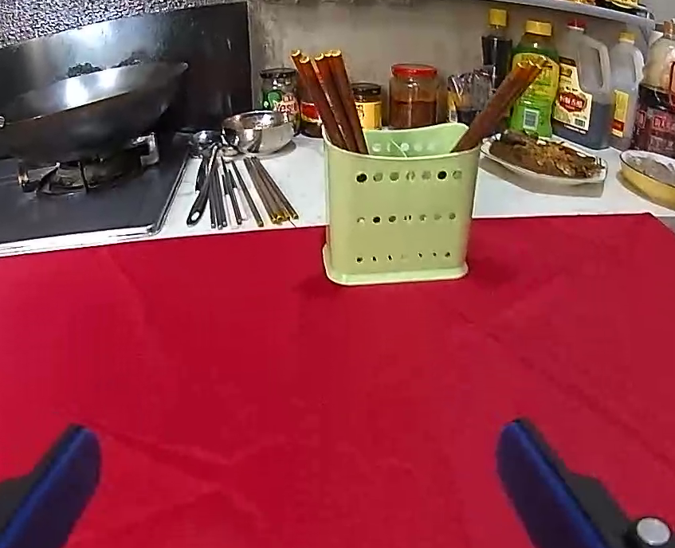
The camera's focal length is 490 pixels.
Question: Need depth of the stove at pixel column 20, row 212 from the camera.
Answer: 61.7 centimetres

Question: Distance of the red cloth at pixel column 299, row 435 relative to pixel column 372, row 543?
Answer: 9.3 centimetres

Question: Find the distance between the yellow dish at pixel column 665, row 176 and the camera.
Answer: 66.9 centimetres

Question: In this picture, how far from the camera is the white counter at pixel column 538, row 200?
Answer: 65.4 centimetres

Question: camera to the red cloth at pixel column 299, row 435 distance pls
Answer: 31.5 centimetres

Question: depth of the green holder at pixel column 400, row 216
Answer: 43.7 centimetres

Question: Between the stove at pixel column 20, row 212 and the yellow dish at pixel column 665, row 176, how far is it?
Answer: 101.6 centimetres

